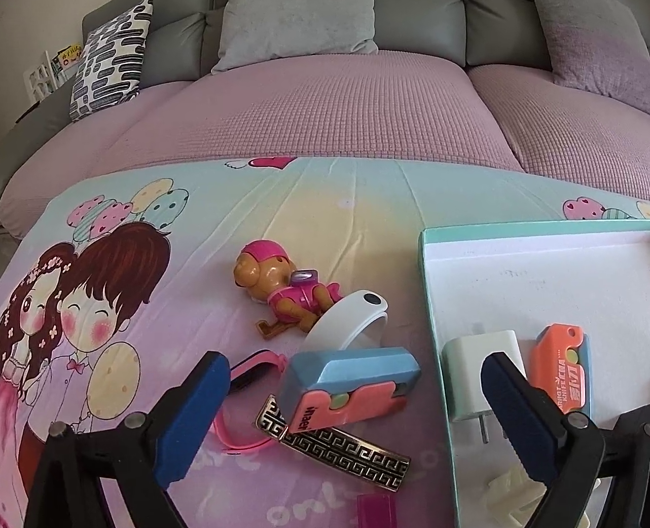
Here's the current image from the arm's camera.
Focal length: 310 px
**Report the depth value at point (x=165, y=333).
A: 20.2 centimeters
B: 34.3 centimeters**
A: 20.2 centimeters

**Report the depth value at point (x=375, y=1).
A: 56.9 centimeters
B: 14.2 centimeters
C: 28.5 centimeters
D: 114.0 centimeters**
A: 56.9 centimeters

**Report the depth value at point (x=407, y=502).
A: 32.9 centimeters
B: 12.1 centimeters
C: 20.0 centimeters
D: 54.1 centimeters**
B: 12.1 centimeters

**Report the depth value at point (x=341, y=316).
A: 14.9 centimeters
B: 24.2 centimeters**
A: 14.9 centimeters

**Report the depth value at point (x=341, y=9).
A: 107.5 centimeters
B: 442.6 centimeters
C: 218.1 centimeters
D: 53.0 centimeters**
D: 53.0 centimeters

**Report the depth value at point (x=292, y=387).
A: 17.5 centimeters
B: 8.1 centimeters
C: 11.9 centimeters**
C: 11.9 centimeters

